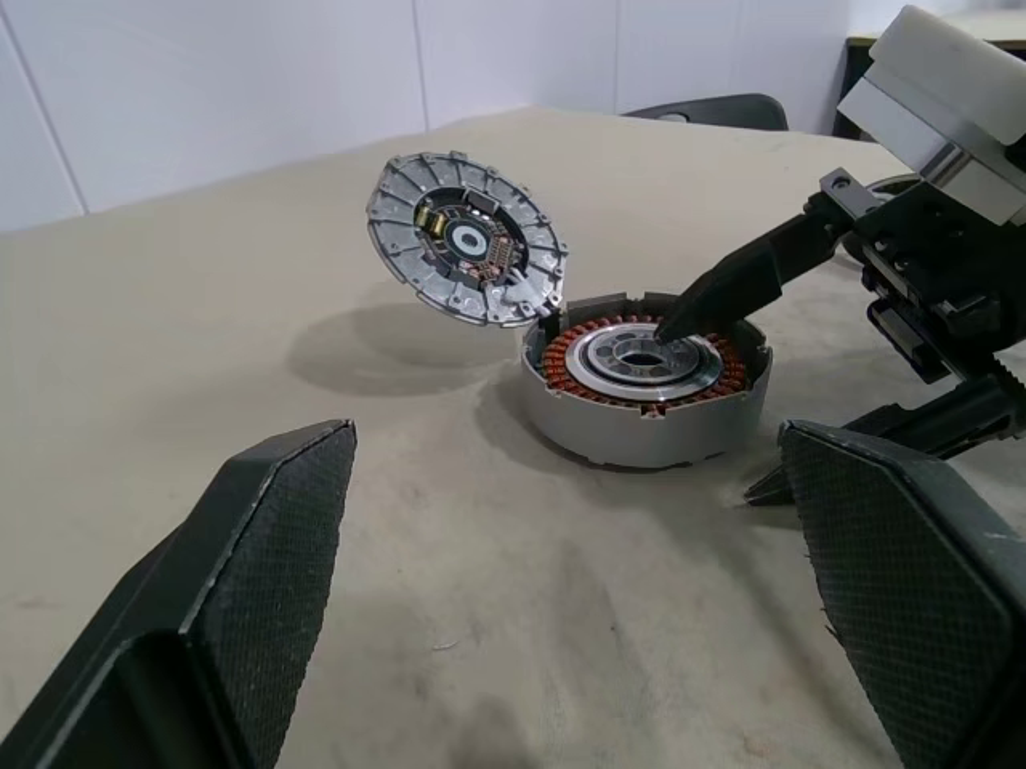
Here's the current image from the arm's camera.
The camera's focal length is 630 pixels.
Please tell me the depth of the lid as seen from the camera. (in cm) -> 26.9 centimeters
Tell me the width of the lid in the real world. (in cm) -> 8.7 centimeters
